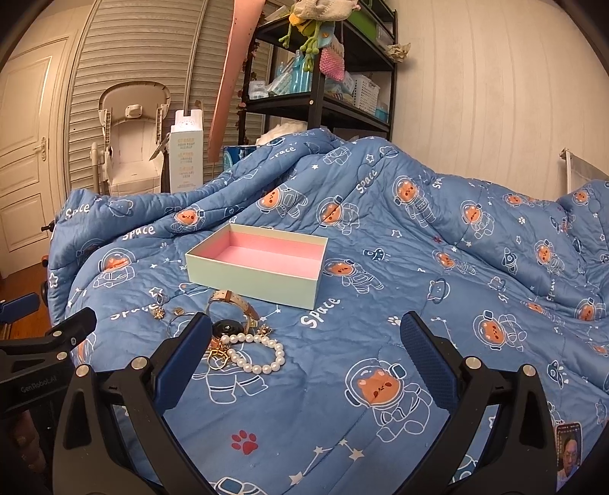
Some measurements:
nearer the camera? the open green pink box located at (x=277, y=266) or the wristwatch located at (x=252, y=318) The wristwatch.
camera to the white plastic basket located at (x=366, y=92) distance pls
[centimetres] 103.6 cm.
